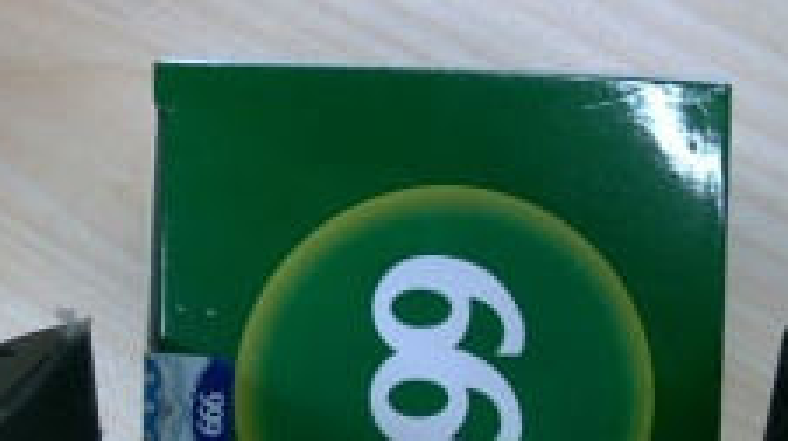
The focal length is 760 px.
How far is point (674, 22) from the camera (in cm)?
17.3
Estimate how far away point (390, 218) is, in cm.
9.6
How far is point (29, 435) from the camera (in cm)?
7.5
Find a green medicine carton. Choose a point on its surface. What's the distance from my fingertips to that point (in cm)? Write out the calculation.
Where the fingertips would meet: pixel (419, 348), depth ≈ 11.2 cm
Green medicine carton: pixel (436, 365), depth ≈ 9.7 cm
Ahead = object depth − fingertip depth = 9.7 − 11.2 = -1.5 cm
Right of the fingertips ≈ 0.1 cm
Down from the fingertips ≈ 0.1 cm
Total distance = √(ahead² + right² + down²) = √((-1.5)² + 0.1² + 0.1²) = 1.5 cm
